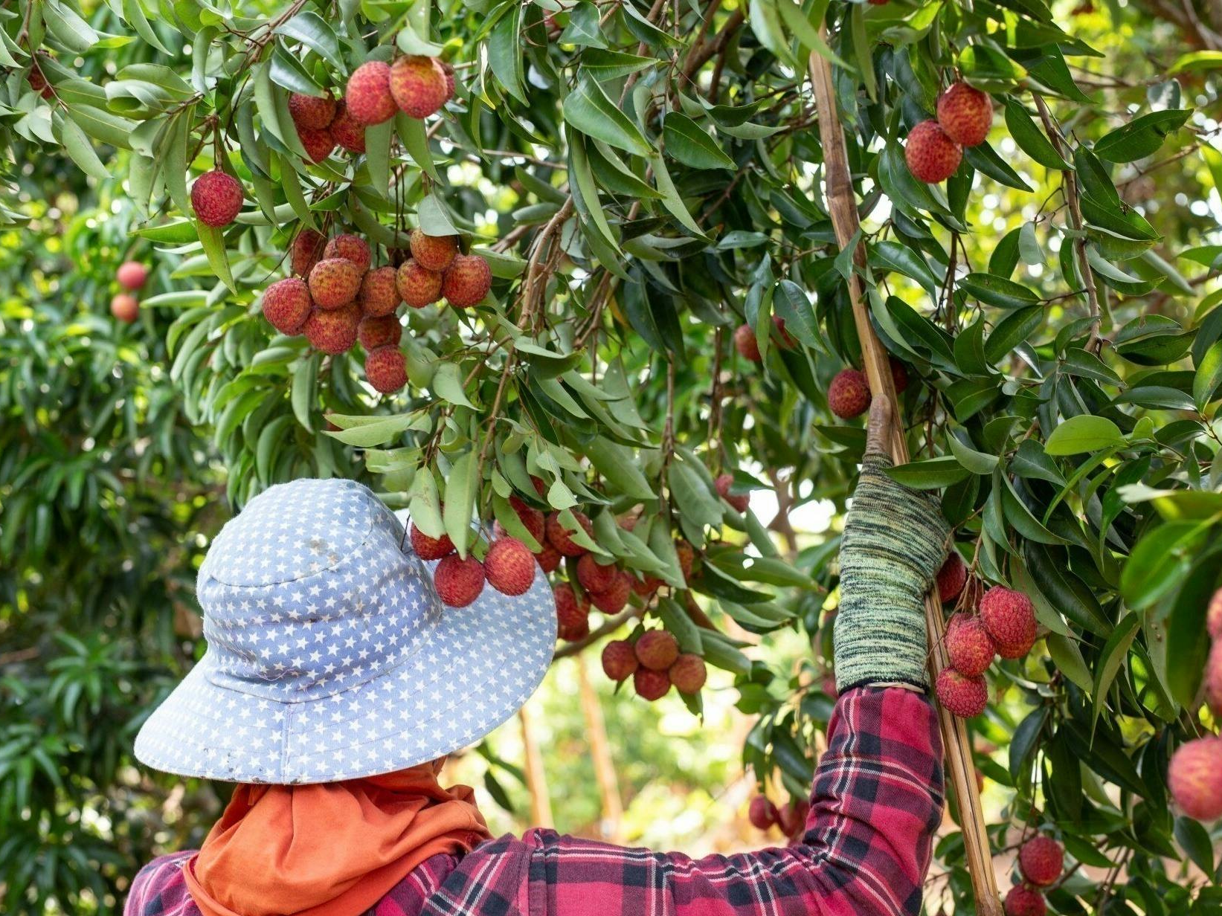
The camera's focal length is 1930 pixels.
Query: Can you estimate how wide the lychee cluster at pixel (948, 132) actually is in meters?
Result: 0.04 m
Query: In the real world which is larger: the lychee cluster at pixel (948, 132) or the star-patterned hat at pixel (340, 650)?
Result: the star-patterned hat
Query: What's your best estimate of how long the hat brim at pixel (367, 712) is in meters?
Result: 0.34 m
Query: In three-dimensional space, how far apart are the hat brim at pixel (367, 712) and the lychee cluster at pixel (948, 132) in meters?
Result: 0.63 m
